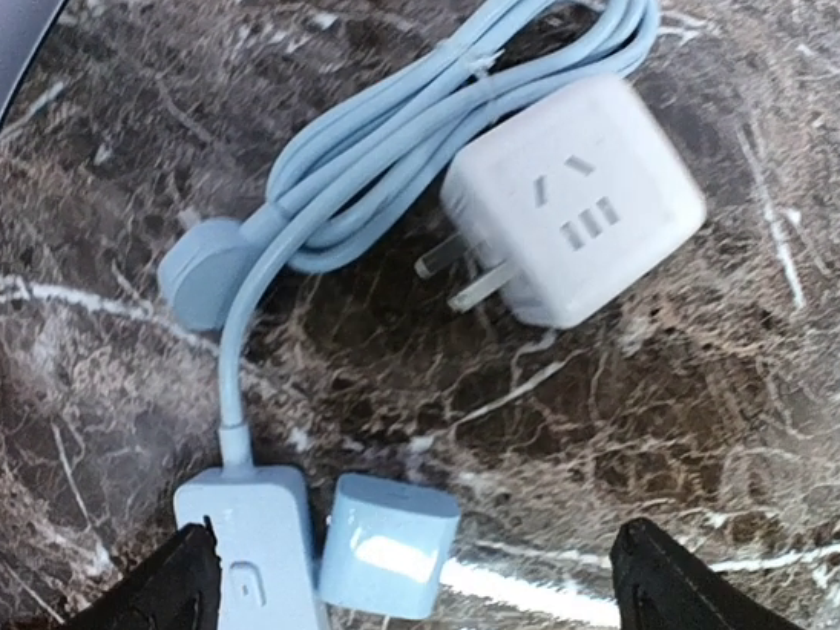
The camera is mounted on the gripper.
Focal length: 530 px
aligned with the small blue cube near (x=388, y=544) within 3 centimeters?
No

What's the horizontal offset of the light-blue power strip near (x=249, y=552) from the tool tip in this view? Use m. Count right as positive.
-0.057

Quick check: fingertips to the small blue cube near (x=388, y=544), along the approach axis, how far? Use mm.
44

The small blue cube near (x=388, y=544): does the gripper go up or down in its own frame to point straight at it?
down

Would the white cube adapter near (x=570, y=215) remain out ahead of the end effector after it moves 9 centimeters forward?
No

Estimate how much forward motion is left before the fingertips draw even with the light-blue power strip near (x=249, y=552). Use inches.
1.6

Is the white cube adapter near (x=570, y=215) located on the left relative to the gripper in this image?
No

